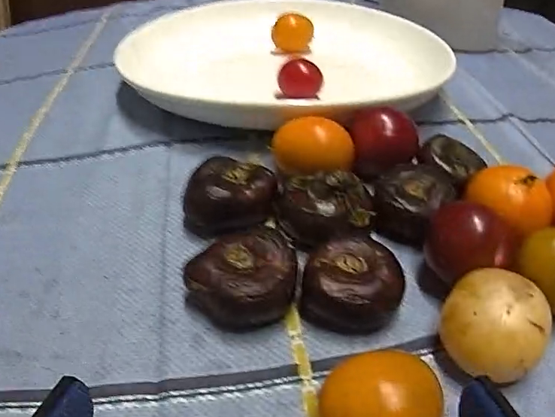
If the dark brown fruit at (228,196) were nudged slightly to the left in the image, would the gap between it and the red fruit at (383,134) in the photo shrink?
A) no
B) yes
A
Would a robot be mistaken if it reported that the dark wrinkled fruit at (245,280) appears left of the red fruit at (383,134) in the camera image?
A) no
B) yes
A
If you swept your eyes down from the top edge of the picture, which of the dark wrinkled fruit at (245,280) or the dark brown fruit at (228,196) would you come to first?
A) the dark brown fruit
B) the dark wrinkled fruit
A
